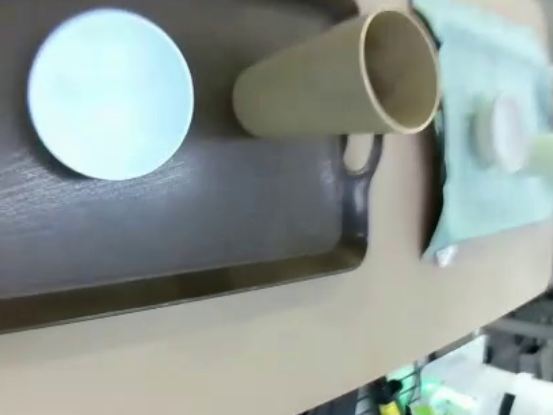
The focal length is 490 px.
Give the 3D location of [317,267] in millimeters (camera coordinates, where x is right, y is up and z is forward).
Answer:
(40, -58, 470)

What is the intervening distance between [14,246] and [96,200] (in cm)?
7.2

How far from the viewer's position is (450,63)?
62.0 cm

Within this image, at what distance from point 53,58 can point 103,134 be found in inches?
2.60

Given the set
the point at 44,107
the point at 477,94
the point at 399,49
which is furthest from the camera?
the point at 477,94

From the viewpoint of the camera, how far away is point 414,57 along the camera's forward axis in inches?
13.70

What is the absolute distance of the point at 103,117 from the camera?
0.334m

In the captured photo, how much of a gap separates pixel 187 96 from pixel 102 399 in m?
0.246

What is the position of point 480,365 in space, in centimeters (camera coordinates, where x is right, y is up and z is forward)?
(42.1, -31.4, 91.2)

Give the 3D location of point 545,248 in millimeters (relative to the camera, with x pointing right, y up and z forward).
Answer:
(542, -73, 887)

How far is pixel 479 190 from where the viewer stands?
2.230 ft

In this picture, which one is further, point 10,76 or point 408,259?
point 408,259

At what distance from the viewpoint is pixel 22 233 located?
1.049 feet

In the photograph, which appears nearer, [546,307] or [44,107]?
[44,107]

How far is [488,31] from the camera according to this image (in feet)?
2.210

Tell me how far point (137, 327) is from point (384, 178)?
32.4 centimetres

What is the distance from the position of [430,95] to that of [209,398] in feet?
1.047

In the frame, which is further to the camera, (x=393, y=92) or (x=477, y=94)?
(x=477, y=94)

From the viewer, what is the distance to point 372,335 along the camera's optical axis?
557 millimetres

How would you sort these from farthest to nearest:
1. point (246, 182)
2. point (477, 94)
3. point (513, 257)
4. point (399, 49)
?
point (513, 257), point (477, 94), point (246, 182), point (399, 49)

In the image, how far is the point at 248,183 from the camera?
1.438ft

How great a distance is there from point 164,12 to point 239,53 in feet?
0.257

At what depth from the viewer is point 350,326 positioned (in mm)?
533
